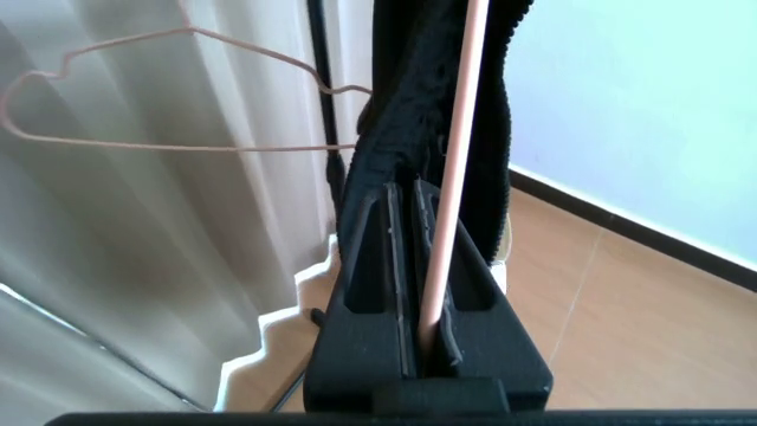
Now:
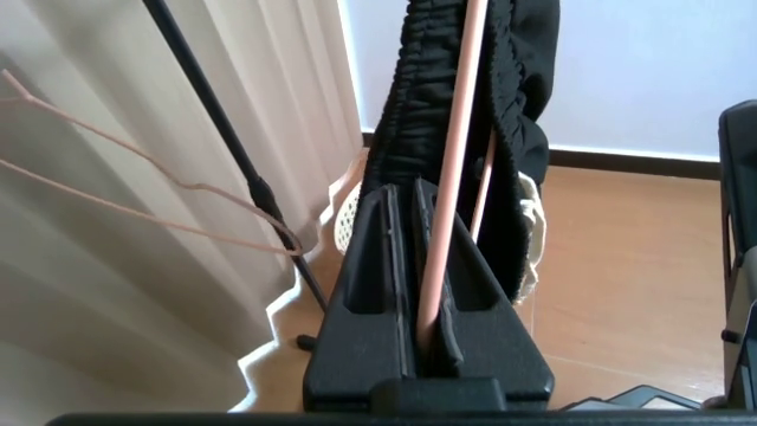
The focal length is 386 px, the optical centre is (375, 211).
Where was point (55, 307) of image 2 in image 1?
[128, 217]
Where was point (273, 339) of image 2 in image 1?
[296, 304]
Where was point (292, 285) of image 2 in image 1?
[324, 259]
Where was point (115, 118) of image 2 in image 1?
[227, 65]
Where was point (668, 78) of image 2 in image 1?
out of view
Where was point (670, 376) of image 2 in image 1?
out of view
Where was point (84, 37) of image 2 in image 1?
out of view
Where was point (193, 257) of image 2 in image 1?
[252, 209]
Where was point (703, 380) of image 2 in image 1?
out of view
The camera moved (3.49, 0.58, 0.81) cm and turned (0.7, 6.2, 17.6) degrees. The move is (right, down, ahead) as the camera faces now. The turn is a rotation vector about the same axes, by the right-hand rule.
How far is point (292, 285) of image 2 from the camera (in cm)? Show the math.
In image 1: (324, 259)
Lens distortion: small
With the camera's turn undone = (324, 259) rotated by (-0.7, -6.2, -17.6) degrees = (299, 285)
Shift in x = 299 - 292 = 7 px, too small to triangulate
Depth by eye ≈ 117.0 cm
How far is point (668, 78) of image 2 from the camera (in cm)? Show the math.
In image 1: out of view, so can't triangulate
Depth by eye ≈ 120.1 cm
